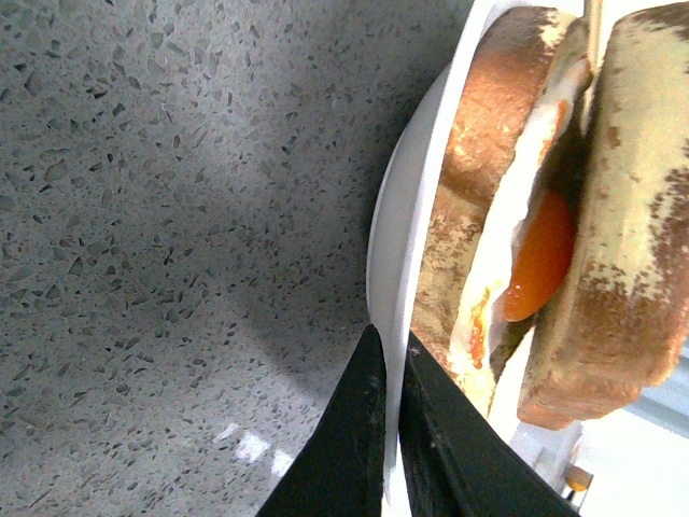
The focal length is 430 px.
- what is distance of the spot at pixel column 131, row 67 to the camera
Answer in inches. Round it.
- The camera is separated from the spot at pixel column 131, row 67 by 3 inches.
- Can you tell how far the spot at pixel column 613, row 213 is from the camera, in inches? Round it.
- The distance between the lens and the spot at pixel column 613, row 213 is 3 inches.
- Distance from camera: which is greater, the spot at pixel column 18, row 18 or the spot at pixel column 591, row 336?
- Of the spot at pixel column 18, row 18 and the spot at pixel column 591, row 336, the one sitting further away is the spot at pixel column 591, row 336.
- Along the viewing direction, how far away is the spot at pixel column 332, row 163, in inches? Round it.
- The camera depth at the spot at pixel column 332, row 163 is 5 inches.
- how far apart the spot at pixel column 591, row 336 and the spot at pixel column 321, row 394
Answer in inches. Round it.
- The direct distance between the spot at pixel column 591, row 336 and the spot at pixel column 321, row 394 works out to 4 inches.
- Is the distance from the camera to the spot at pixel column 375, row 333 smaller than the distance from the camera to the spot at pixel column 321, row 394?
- yep
